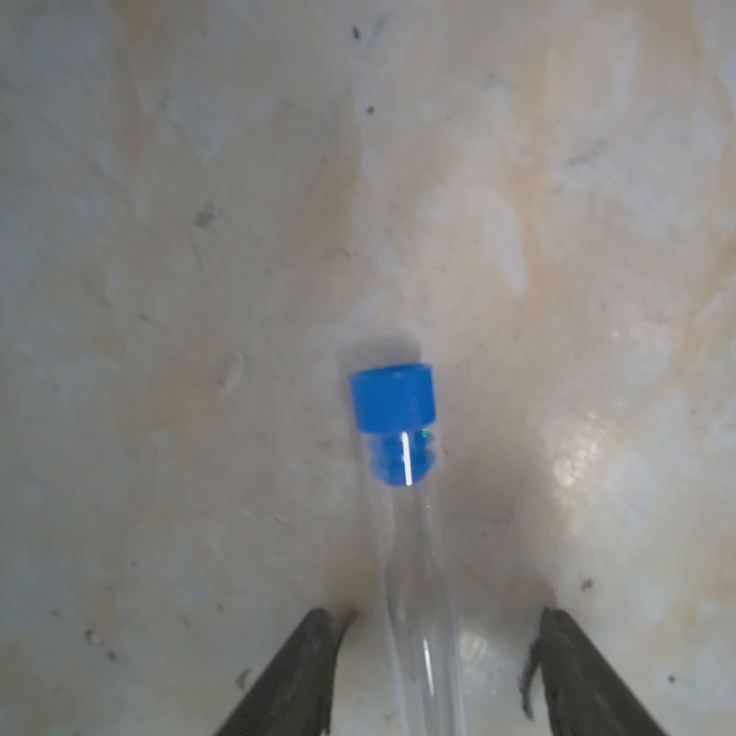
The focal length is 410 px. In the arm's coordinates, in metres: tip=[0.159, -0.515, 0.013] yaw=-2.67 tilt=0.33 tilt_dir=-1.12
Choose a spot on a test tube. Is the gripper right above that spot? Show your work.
Test tube: pixel (412, 573)
Going straight down, the gripper lands at: (426, 623)
Offset right in the picture ≈ -0.003 m
Offset up in the picture ≈ 0.013 m
Picture right, in the arm's axes = (cos(yaw), sin(yaw)) = (cos(-2.67), sin(-2.67)) = (-0.891, -0.454)
Picture up, in the arm's axes = (-sin(yaw), cos(yaw)) = (0.454, -0.891)
Move = offset right × picture right + offset up × picture up = -0.003 × (-0.891, -0.454) + 0.013 × (0.454, -0.891) = (0.009, -0.010) m
New position = tip + move = (0.159, -0.515) + (0.009, -0.010) = (0.168, -0.525) m
Length of the move = √(0.009² + (-0.010)²) = 0.013 m
Lined up (within 0.02 m)? 0.013 < 0.02, so yes
